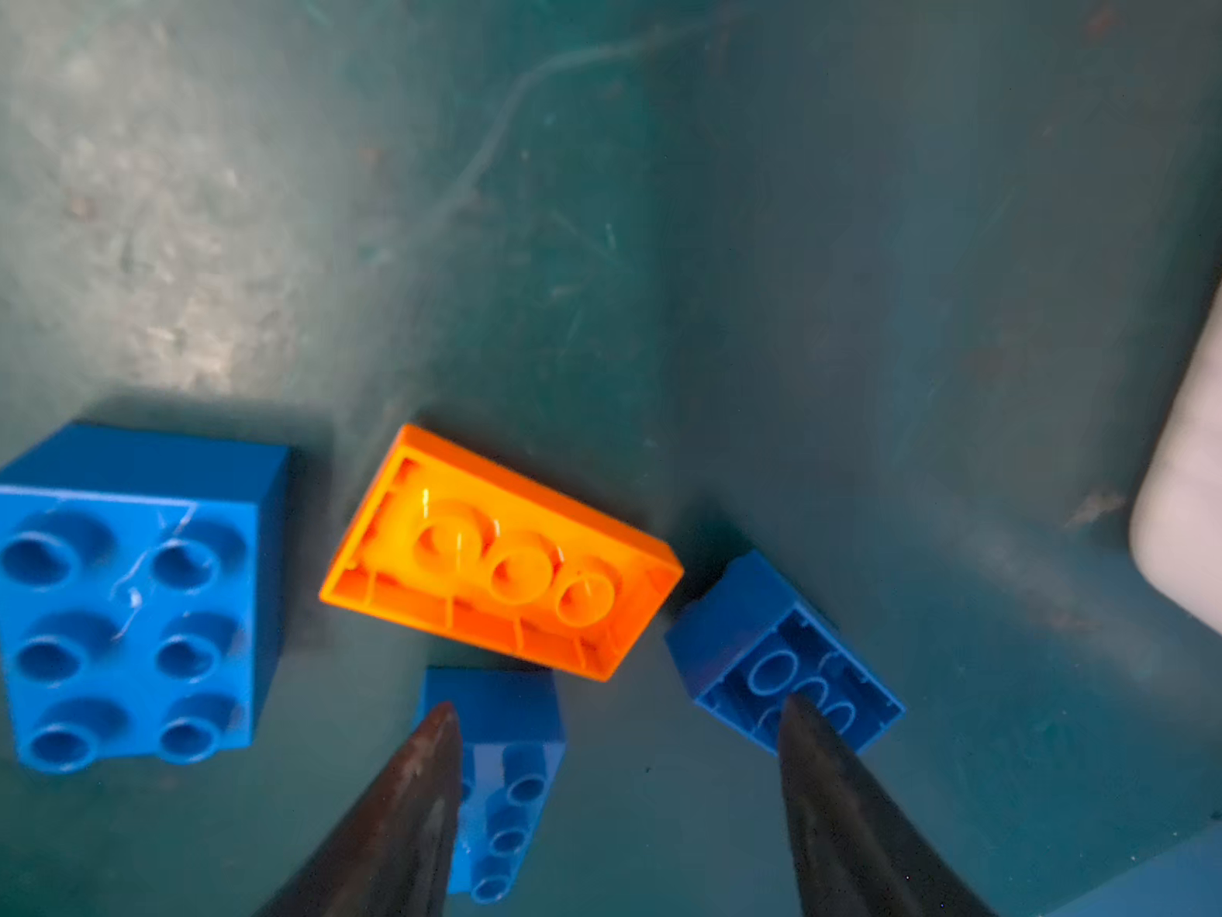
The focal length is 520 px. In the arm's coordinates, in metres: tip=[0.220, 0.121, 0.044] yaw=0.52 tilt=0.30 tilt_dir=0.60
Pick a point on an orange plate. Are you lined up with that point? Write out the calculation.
Orange plate: at (474, 557)
Going straight down, the gripper lands at: (574, 637)
Gap right in the image: about -0.018 m
Gap up in the image: about 0.024 m
Image right, in the arm's axes = (cos(yaw), sin(yaw)) = (cos(0.52), sin(0.52)) = (0.868, 0.497)
Image up, in the arm's axes = (-sin(yaw), cos(yaw)) = (-0.497, 0.868)
Move = gap right * image right + gap up * image up = -0.018 * (0.868, 0.497) + 0.024 * (-0.497, 0.868) = (-0.028, 0.012) m
Goal = tip + move = (0.220, 0.121) + (-0.028, 0.012) = (0.192, 0.133) m
Length of the move = sqrt((-0.028)^2 + 0.012^2) = 0.030 m
Lined up (within 0.02 m)? 0.030 >= 0.02, so no
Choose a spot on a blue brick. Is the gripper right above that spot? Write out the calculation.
Blue brick: at (505, 703)
Going straight down, the gripper lands at: (574, 637)
Gap right in the image: about -0.016 m
Gap up in the image: about -0.018 m
Image right, in the arm's axes = (cos(yaw), sin(yaw)) = (cos(0.52), sin(0.52)) = (0.868, 0.497)
Image up, in the arm's axes = (-sin(yaw), cos(yaw)) = (-0.497, 0.868)
Move = gap right * image right + gap up * image up = -0.016 * (0.868, 0.497) + (-0.018) * (-0.497, 0.868) = (-0.005, -0.024) m
Goal = tip + move = (0.220, 0.121) + (-0.005, -0.024) = (0.215, 0.097) m
Length of the move = sqrt((-0.005)^2 + (-0.024)^2) = 0.025 m
Lined up (within 0.02 m)? 0.025 >= 0.02, so no
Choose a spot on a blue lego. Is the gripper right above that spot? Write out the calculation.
Blue lego: at (132, 525)
Going straight down, the gripper lands at: (574, 637)
Gap right in the image: about -0.064 m
Gap up in the image: about 0.043 m
Image right, in the arm's axes = (cos(yaw), sin(yaw)) = (cos(0.52), sin(0.52)) = (0.868, 0.497)
Image up, in the arm's axes = (-sin(yaw), cos(yaw)) = (-0.497, 0.868)
Move = gap right * image right + gap up * image up = -0.064 * (0.868, 0.497) + 0.043 * (-0.497, 0.868) = (-0.077, 0.006) m
Goal = tip + move = (0.220, 0.121) + (-0.077, 0.006) = (0.143, 0.127) m
Length of the move = sqrt((-0.077)^2 + 0.006^2) = 0.077 m
Lined up (within 0.02 m)? 0.077 >= 0.02, so no
